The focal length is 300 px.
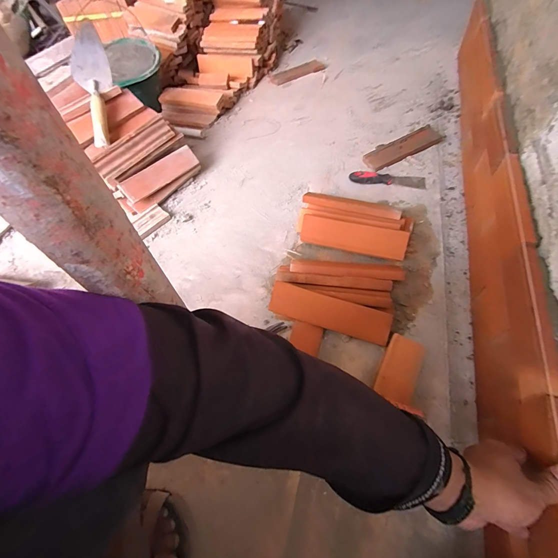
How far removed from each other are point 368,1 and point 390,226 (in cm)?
185.1

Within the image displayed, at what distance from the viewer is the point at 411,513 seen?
1.400 ft

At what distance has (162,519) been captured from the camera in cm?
44.0

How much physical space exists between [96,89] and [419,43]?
1332mm

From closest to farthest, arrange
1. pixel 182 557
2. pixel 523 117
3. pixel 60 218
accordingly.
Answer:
1. pixel 60 218
2. pixel 182 557
3. pixel 523 117

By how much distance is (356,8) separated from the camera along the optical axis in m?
1.71

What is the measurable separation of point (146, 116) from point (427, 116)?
865mm

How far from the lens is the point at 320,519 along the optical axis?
445 mm

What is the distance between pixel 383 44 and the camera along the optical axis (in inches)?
53.88

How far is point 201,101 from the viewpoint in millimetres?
1080

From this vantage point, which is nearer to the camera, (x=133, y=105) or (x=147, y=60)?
(x=133, y=105)

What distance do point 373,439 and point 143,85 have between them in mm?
1281

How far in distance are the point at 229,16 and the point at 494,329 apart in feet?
4.89

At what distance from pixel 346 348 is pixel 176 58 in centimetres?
131.9

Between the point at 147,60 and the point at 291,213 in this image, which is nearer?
the point at 291,213

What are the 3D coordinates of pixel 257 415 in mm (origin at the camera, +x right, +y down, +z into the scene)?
(-14, 89, 195)

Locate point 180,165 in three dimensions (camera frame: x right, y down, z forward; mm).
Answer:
(-281, -324, 854)

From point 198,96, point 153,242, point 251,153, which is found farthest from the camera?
point 198,96

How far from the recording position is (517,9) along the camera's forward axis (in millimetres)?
729

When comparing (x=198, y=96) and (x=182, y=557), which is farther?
(x=198, y=96)

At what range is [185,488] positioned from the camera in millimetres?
475

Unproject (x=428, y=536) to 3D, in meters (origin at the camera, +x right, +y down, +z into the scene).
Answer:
(0.203, 0.349, 0.408)

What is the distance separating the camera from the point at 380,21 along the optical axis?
1594mm
